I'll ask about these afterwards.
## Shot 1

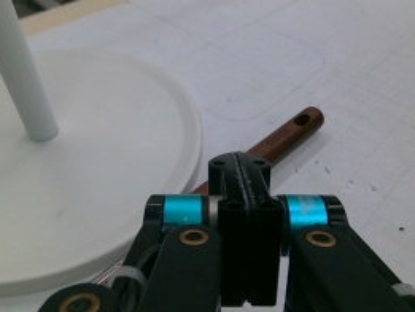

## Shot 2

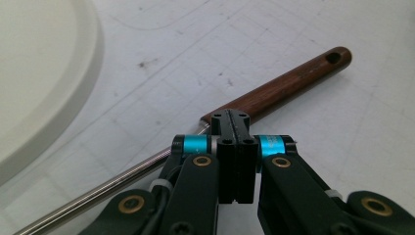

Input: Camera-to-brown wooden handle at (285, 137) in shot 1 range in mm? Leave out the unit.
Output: 228
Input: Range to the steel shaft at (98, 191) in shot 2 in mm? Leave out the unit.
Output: 101
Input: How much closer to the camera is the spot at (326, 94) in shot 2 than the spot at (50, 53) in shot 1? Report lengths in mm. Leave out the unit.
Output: 139
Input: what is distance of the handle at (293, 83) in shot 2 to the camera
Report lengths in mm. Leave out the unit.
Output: 137
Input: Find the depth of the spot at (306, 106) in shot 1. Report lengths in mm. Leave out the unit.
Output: 278
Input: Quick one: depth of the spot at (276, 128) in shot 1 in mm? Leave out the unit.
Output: 258
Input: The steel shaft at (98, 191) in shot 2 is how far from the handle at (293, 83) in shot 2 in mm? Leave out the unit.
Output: 127
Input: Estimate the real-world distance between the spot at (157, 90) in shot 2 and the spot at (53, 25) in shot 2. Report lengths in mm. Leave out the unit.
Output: 77
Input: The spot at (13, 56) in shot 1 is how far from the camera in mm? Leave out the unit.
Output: 179
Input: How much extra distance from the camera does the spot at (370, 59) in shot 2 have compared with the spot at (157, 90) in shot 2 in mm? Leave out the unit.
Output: 49
